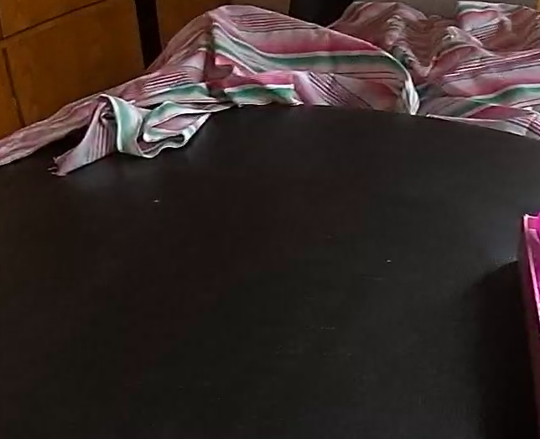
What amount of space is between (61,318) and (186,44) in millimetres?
536

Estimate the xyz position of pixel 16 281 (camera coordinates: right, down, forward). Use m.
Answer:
(-0.206, 0.033, 0.382)

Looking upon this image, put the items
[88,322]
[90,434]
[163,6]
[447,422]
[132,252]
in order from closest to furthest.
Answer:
[447,422] < [90,434] < [88,322] < [132,252] < [163,6]

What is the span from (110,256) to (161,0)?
104.9 cm

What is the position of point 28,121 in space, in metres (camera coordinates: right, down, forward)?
(-0.497, -0.234, 0.971)

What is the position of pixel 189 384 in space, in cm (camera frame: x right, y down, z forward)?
(-4.2, 8.0, 25.0)

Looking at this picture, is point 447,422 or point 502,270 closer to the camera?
point 447,422

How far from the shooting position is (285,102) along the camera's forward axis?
615 millimetres

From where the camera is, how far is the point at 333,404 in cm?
22.1

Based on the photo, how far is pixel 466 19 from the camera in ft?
2.573

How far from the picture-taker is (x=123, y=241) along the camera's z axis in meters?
0.393

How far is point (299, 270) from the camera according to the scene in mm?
317

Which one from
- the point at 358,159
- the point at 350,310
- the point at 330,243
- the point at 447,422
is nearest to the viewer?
the point at 447,422

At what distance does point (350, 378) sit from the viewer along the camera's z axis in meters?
0.233

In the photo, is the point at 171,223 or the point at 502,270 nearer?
the point at 502,270

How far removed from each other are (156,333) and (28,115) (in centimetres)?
86.1

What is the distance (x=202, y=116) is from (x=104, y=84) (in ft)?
2.115

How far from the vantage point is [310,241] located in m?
0.344

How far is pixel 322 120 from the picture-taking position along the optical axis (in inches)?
21.83

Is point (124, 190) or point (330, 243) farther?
point (124, 190)

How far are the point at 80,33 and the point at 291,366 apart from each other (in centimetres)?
103.5

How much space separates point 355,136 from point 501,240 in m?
0.217

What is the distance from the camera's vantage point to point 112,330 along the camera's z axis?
0.299 meters
